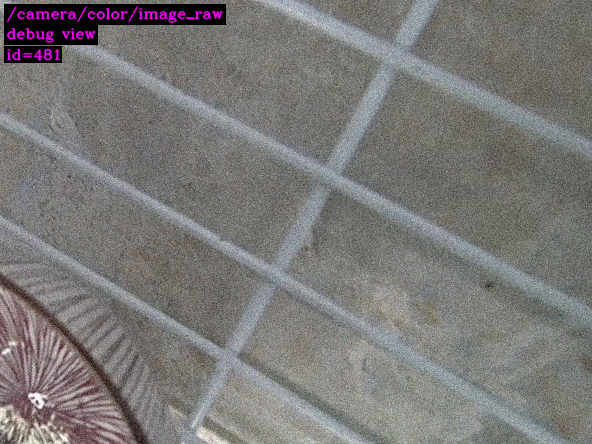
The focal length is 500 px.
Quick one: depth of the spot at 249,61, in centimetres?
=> 14.5
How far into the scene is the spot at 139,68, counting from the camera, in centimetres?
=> 14.5
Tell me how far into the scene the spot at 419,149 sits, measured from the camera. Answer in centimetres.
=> 14.8
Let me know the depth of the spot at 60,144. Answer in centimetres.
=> 14.8
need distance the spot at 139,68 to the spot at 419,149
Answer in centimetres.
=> 7.9
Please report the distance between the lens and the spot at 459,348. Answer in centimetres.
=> 15.5
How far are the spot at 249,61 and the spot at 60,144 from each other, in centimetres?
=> 6.2
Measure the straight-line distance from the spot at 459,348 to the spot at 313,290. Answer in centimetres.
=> 4.1
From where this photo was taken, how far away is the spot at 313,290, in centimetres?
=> 15.3
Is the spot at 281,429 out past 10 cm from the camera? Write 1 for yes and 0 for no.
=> 1
